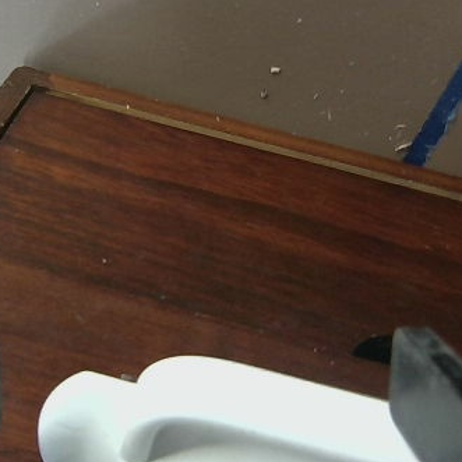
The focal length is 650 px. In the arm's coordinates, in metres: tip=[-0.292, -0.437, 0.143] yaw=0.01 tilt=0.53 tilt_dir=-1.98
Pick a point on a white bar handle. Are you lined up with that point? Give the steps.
White bar handle: pixel (247, 430)
Where the gripper would land: (260, 48)
Error right in the image: about 0.016 m
Error up in the image: about -0.018 m
Image right, in the arm's axes = (cos(yaw), sin(yaw)) = (cos(0.01), sin(0.01)) = (1.000, 0.010)
Image up, in the arm's axes = (-sin(yaw), cos(yaw)) = (-0.010, 1.000)
Move = error right * image right + error up * image up = 0.016 * (1.000, 0.010) + (-0.018) * (-0.010, 1.000) = (0.016, -0.018) m
Target = tip + move = (-0.292, -0.437) + (0.016, -0.018) = (-0.276, -0.455) m
Length of the move = sqrt(0.016^2 + (-0.018)^2) = 0.024 m
Lined up (within 0.02 m)? 0.024 >= 0.02, so no
